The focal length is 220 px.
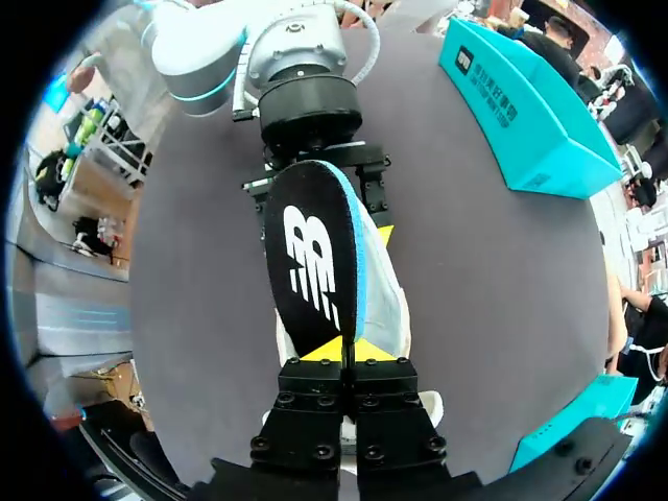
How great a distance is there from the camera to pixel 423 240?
0.804 ft

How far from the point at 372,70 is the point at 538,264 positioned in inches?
17.76

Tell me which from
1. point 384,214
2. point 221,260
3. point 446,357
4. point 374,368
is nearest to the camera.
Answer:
point 374,368

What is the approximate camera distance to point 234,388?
210 mm

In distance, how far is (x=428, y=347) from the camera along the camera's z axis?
0.22 m

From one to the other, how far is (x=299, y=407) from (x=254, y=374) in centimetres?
19.6

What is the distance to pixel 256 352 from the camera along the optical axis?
22.0 cm

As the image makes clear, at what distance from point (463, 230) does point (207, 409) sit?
421mm

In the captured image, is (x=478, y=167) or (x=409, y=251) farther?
(x=478, y=167)

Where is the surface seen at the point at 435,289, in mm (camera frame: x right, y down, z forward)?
(98, 37, 233)

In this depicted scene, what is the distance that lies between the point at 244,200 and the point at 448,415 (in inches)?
14.96

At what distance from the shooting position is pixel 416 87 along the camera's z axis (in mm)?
304

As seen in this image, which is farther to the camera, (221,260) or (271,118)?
(221,260)

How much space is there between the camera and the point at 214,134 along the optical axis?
0.946ft

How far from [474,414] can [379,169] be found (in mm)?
316

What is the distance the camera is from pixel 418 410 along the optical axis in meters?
0.06

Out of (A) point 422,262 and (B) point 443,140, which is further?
(B) point 443,140

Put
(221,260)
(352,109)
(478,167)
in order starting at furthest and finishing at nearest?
(478,167), (221,260), (352,109)

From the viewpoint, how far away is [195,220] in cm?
25.5

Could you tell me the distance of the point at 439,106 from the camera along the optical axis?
0.957 feet

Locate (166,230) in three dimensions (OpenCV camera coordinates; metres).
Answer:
(-0.285, -0.042, 0.254)

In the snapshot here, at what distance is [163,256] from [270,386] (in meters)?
0.25

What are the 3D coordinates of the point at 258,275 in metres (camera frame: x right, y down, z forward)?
(-0.105, 0.021, 0.239)
